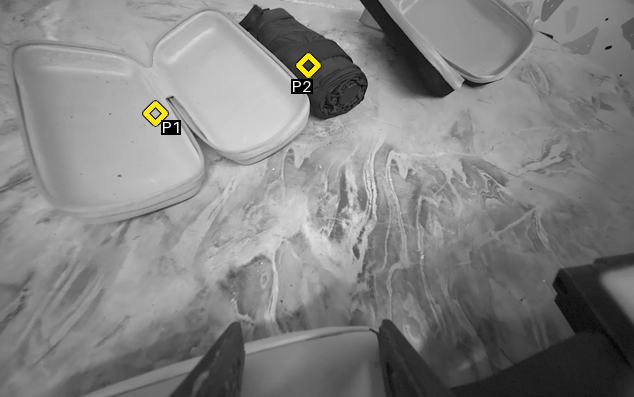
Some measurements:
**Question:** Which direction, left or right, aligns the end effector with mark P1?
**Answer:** left

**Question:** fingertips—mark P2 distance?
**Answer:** 0.195m

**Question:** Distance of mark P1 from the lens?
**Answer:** 0.188m

